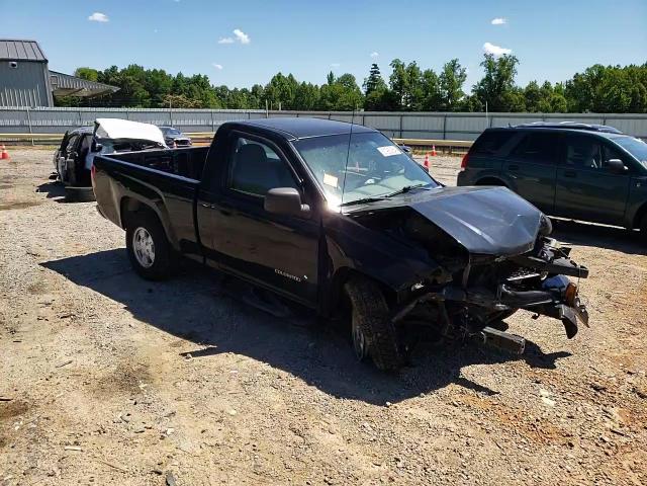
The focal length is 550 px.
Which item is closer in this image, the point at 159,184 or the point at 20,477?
the point at 20,477

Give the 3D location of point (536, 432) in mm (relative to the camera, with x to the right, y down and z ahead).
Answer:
(1391, 1239, 3623)

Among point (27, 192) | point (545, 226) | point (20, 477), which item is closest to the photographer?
point (20, 477)

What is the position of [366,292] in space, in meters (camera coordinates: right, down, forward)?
(0.33, 0.37, 4.23)

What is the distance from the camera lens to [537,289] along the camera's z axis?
447 centimetres

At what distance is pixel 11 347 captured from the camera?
4887 millimetres

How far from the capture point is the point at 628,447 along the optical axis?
3.47 metres

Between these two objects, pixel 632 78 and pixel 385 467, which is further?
pixel 632 78

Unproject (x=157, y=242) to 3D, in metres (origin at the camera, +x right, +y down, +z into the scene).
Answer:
(-1.92, -0.01, 6.39)

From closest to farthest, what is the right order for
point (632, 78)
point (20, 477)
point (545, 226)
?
point (20, 477) → point (545, 226) → point (632, 78)

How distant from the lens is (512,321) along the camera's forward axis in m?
5.45

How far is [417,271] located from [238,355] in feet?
5.84

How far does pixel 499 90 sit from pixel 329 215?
75915 mm

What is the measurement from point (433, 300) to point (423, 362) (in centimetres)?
80

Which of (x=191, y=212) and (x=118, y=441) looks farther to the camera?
(x=191, y=212)

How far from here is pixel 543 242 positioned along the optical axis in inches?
185

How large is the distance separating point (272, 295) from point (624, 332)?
3.38m

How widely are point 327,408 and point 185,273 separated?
3.60 meters

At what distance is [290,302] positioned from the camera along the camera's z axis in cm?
559

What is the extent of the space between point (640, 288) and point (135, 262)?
240 inches

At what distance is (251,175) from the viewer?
5277mm

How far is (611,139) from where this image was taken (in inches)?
356

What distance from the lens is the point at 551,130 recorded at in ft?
31.9
